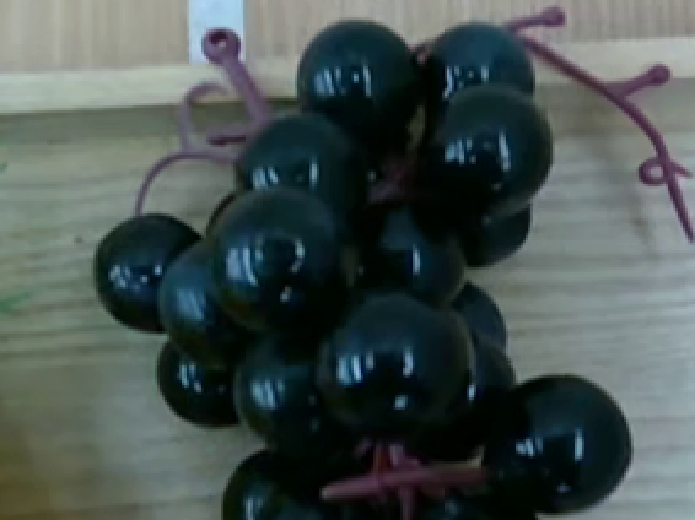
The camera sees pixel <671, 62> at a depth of eighteen centimetres.
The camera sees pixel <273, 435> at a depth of fourteen centimetres.
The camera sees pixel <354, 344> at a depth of twelve centimetres.
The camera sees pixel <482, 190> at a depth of fifteen centimetres.
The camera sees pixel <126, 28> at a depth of twenty-two centimetres.
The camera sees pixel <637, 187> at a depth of nineteen centimetres.
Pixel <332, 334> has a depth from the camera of thirteen centimetres.
